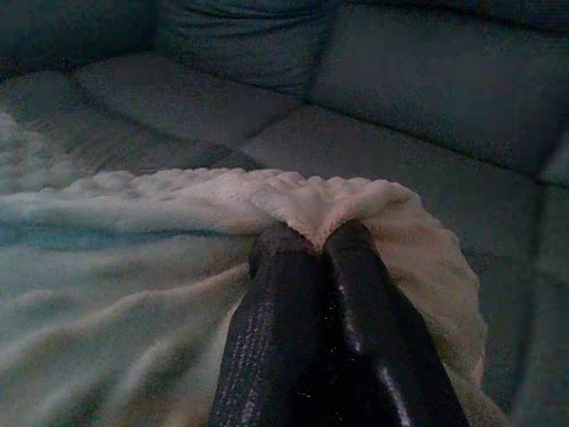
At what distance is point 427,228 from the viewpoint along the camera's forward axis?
5.00 inches

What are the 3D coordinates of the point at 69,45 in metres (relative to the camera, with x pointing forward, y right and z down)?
(0.869, -0.526, -0.400)

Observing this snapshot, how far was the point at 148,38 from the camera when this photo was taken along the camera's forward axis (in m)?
1.007

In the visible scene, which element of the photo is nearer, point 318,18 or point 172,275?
point 172,275

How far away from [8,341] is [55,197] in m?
0.056

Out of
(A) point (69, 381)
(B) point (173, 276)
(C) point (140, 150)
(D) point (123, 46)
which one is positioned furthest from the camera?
(D) point (123, 46)

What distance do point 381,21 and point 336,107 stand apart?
20.6 cm

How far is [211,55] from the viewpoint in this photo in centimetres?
92.3

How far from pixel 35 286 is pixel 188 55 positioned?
0.972 metres

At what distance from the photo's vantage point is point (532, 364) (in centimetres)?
39.5

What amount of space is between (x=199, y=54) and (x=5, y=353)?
975 mm

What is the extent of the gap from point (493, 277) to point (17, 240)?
1.758ft

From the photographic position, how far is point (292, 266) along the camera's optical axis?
71 millimetres

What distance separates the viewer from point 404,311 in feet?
0.212

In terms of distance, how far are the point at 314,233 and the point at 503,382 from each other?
0.408 metres

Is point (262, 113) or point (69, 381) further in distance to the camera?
point (262, 113)

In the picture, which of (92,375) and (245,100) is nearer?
(92,375)

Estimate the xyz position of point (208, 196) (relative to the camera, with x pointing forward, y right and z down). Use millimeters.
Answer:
(117, -25, -5)

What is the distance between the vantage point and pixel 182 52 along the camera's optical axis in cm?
95.2

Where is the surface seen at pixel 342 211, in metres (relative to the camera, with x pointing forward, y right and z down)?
(0.099, 0.016, 0.000)

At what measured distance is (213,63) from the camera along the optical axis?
0.929 metres

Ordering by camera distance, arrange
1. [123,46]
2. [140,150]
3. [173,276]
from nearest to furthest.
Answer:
[173,276] → [140,150] → [123,46]

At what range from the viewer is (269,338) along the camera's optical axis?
5.8 centimetres
